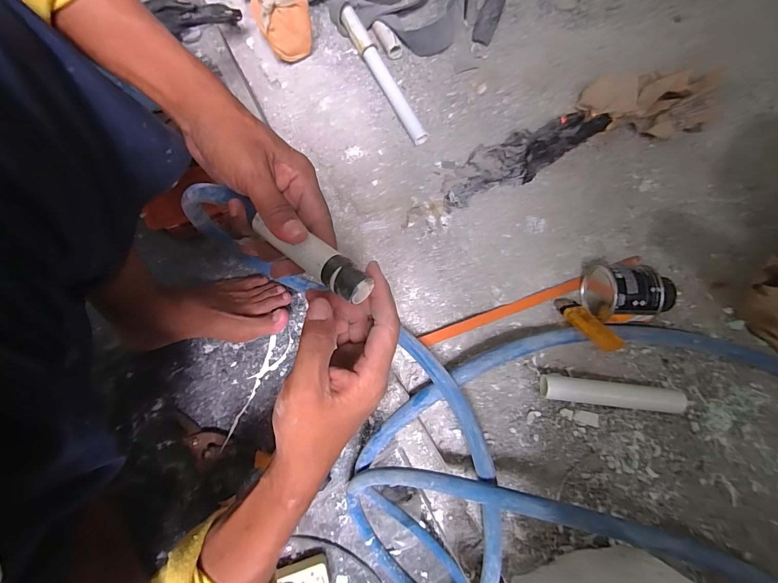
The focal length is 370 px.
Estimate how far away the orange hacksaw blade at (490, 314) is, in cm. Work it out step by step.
Edge pixels: (421, 342), (581, 281)
Physical span ≈ 20.3 cm
Apparent span = √((581 − 421)² + (342 − 281)²) = 171 px
Depth = focal length × physical span ÷ apparent span = 370 × 20.3 ÷ 171 = 43.9 cm
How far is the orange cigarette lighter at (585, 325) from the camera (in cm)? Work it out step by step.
Edge pixels: (557, 299), (618, 349)
Physical span ≈ 9.0 cm
Apparent span = √((618 − 557)² + (349 − 299)²) = 79 px
Depth = focal length × physical span ÷ apparent span = 370 × 9.0 ÷ 79 = 42.2 cm
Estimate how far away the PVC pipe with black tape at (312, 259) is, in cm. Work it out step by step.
Edge pixels: (255, 215), (368, 295)
Physical span ≈ 10.7 cm
Apparent span = √((368 − 255)² + (295 − 215)²) = 138 px
Depth = focal length × physical span ÷ apparent span = 370 × 10.7 ÷ 138 = 28.7 cm
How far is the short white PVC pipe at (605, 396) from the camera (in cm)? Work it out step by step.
Edge pixels: (539, 385), (688, 404)
Physical span ≈ 16.6 cm
Apparent span = √((688 − 539)² + (404 − 385)²) = 150 px
Depth = focal length × physical span ÷ apparent span = 370 × 16.6 ÷ 150 = 40.9 cm
